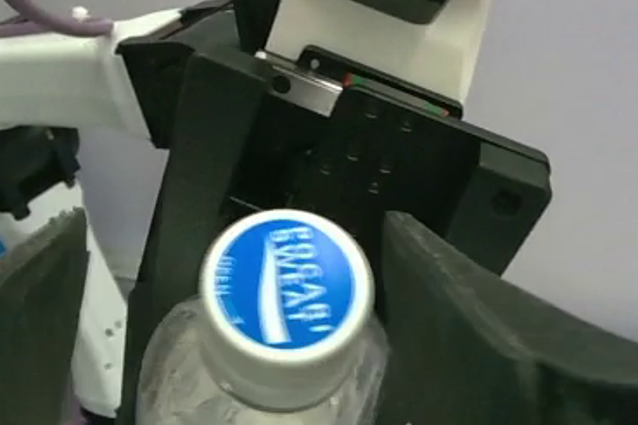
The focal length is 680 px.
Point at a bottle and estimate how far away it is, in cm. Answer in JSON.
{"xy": [261, 375], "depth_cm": 11.7}
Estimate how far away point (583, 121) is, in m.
0.68
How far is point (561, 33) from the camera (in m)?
0.64
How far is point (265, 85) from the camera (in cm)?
17.8
